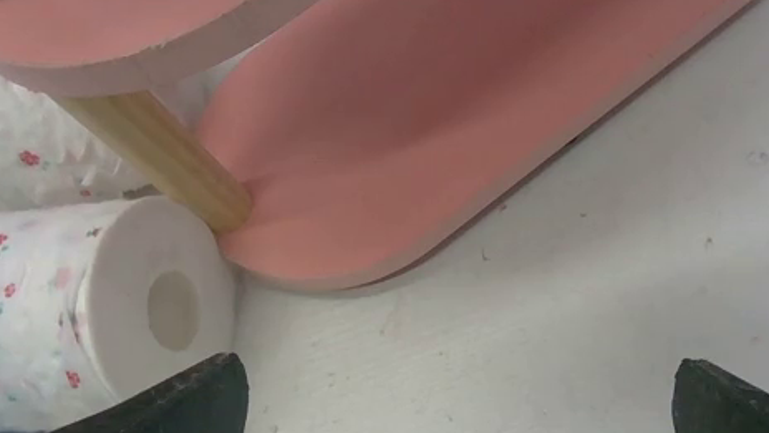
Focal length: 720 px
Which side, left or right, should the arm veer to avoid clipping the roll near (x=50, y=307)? Right
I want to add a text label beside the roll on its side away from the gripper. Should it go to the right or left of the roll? Left
